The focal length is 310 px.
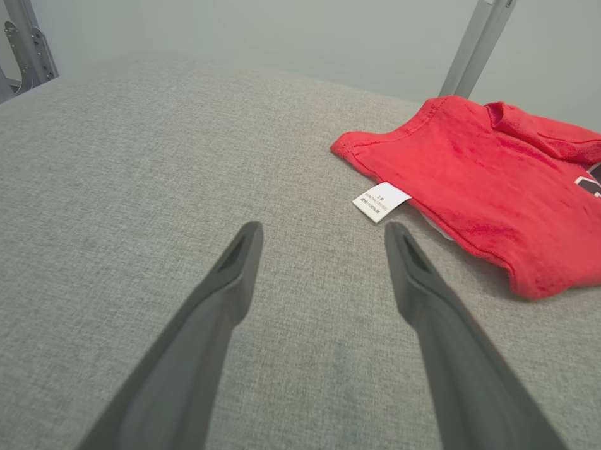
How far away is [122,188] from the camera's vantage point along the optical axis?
19.9cm

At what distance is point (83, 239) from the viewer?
0.17 m

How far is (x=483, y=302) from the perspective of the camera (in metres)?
0.17

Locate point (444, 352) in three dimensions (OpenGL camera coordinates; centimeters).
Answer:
(3.0, -2.7, -6.4)

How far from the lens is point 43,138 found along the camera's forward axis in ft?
0.75

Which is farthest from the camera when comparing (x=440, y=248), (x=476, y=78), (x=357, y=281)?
(x=476, y=78)

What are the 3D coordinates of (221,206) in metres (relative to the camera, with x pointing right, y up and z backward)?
(-0.050, 0.012, -0.196)

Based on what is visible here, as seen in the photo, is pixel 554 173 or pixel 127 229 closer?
pixel 127 229

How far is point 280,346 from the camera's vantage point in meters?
0.15

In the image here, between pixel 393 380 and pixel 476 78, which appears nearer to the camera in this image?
pixel 393 380

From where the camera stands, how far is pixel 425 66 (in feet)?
2.03

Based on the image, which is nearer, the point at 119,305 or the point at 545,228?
the point at 119,305

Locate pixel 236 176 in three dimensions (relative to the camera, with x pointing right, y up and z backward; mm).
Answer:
(-45, 34, -216)

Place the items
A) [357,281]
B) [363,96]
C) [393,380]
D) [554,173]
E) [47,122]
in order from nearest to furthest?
1. [393,380]
2. [357,281]
3. [554,173]
4. [47,122]
5. [363,96]

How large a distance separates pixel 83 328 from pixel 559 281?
24.4cm

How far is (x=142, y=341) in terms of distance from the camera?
141 mm

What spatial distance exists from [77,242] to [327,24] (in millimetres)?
626

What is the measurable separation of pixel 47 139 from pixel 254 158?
0.15 m

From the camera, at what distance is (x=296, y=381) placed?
137 millimetres

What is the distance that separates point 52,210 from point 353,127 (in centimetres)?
23.7

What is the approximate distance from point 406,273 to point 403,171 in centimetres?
15.8

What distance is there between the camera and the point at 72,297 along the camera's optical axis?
15.1 centimetres

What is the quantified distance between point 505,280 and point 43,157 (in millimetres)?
314
